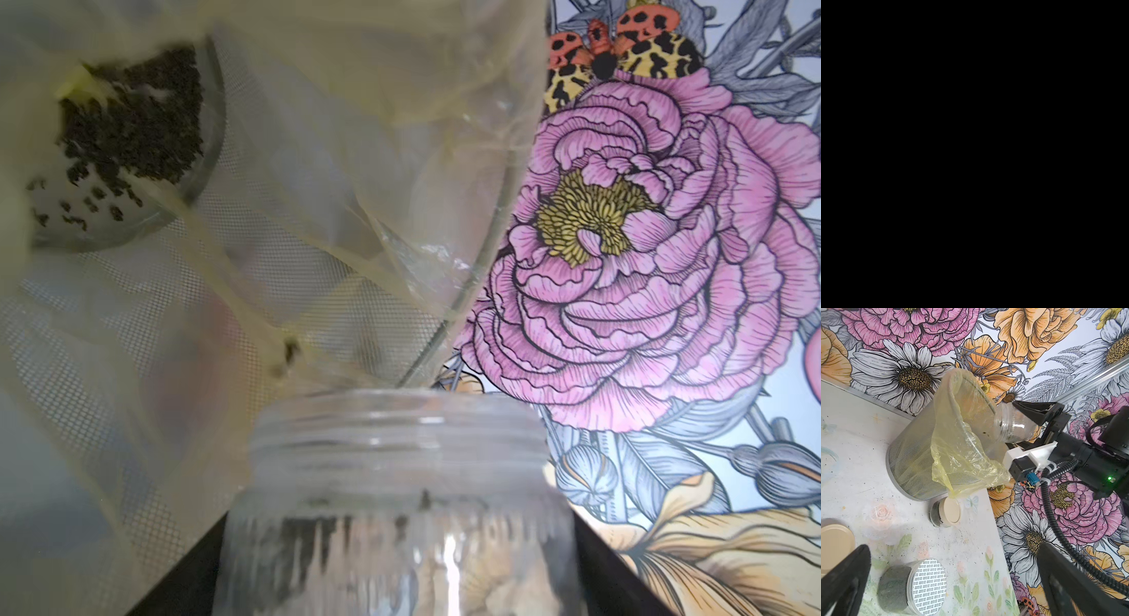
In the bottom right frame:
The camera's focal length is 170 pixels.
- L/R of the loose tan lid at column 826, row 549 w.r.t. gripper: Left
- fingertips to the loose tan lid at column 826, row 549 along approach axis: 14 centimeters
